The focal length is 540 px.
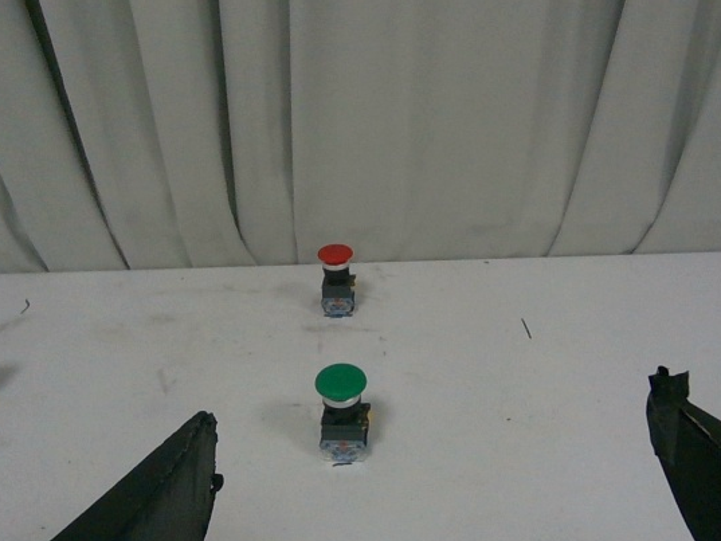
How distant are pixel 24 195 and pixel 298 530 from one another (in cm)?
54.2

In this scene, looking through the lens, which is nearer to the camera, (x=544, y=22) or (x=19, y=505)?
(x=19, y=505)

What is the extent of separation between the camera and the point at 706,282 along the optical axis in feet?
2.134

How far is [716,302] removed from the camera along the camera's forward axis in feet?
2.003

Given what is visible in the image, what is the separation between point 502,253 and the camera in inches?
28.13

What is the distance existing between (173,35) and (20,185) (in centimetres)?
27.8

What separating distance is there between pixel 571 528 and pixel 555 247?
422 millimetres

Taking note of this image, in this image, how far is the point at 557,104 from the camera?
59.1 cm

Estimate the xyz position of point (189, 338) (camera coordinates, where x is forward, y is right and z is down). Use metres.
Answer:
(0.585, -0.186, 0.075)

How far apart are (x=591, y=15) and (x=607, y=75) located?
2.45 inches

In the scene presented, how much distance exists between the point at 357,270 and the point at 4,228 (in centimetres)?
45.7

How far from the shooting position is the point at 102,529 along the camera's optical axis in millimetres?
68

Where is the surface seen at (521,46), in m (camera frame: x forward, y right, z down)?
(0.555, 0.166, -0.231)

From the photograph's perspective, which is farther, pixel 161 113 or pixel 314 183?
pixel 314 183

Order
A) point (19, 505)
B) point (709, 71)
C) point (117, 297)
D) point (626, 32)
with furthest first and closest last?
point (117, 297)
point (709, 71)
point (626, 32)
point (19, 505)

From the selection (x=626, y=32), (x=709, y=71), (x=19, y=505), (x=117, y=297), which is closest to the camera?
(x=19, y=505)

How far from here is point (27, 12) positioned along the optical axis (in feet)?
1.849

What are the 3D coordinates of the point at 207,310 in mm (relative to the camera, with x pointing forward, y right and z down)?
(637, -182, 48)

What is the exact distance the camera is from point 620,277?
2.193ft

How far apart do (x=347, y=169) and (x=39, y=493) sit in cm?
43.9

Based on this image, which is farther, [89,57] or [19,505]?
[89,57]

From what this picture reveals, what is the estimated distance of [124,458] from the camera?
1.433 feet

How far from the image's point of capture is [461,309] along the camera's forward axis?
24.36 inches
